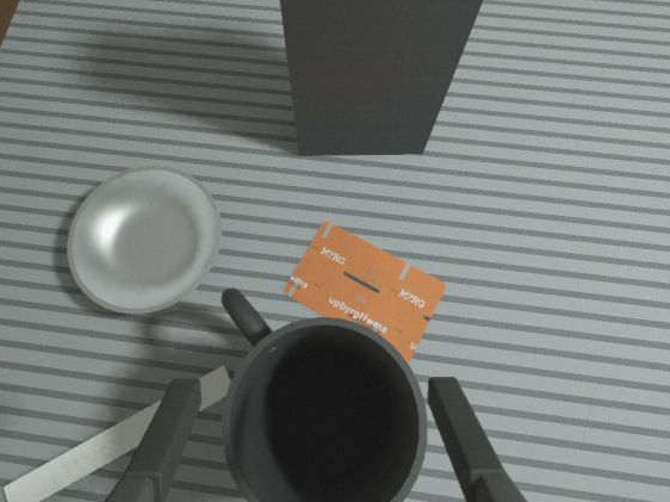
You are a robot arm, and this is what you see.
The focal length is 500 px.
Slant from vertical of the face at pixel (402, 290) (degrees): 90
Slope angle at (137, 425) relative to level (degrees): 0
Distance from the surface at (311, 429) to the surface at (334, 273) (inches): 3.5
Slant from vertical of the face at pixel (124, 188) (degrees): 35
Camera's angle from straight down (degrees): 16
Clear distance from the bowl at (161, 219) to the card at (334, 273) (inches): 1.8
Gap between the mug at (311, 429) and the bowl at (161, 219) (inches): 1.3
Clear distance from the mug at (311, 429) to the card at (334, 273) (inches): 0.3
